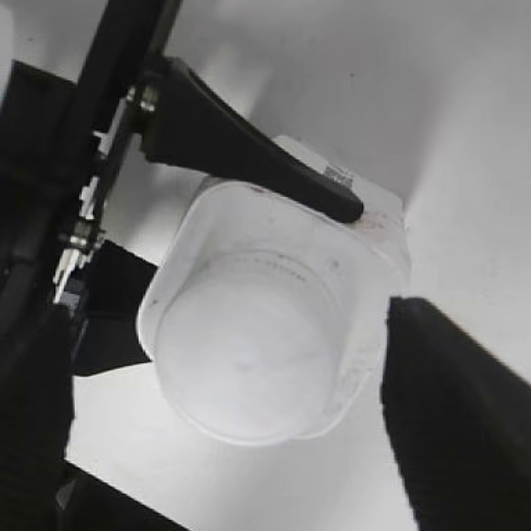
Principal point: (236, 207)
Give the vector from the gripper fingertips to the bottle in metres, in the camera frame with x right, y down, z forward.
(0.030, -0.019, 0.042)
